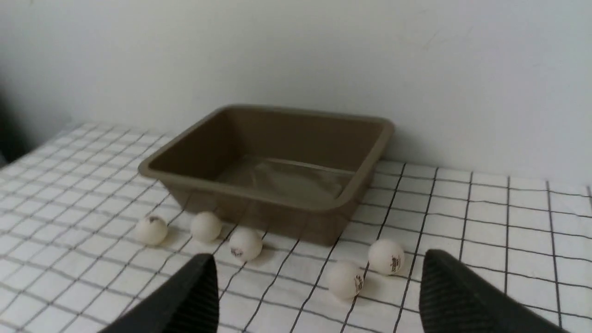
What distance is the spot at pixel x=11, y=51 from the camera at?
36.8 inches.
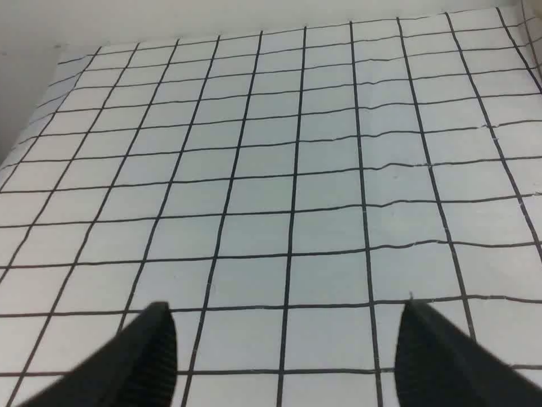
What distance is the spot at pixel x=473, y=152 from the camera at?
14.0 inches.
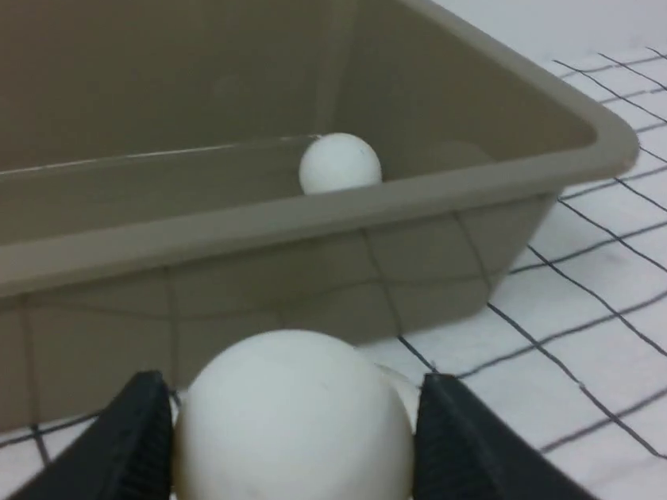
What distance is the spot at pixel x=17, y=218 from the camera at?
12.1 inches.
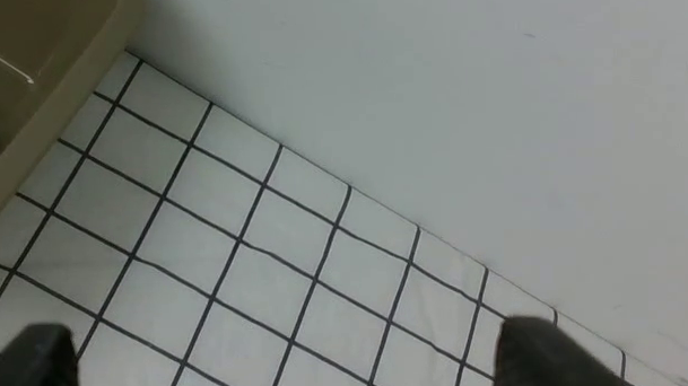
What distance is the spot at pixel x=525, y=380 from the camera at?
4.2 inches.
